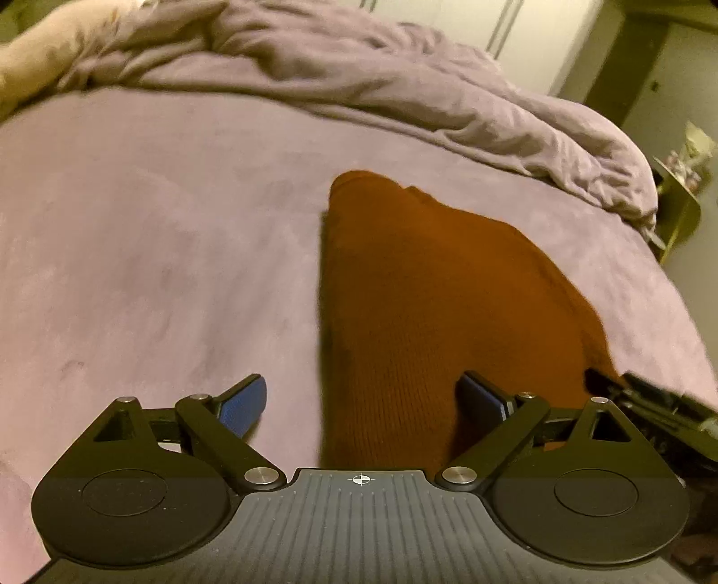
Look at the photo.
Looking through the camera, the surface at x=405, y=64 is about 49 centimeters away.
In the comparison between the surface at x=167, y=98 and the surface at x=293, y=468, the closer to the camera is the surface at x=293, y=468.
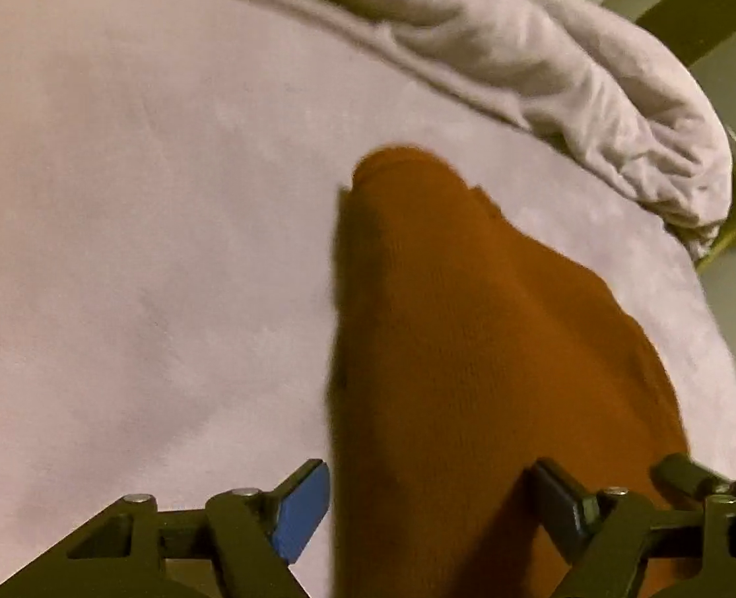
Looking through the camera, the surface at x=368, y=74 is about 38 centimeters away.
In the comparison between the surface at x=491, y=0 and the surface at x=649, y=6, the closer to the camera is the surface at x=491, y=0.
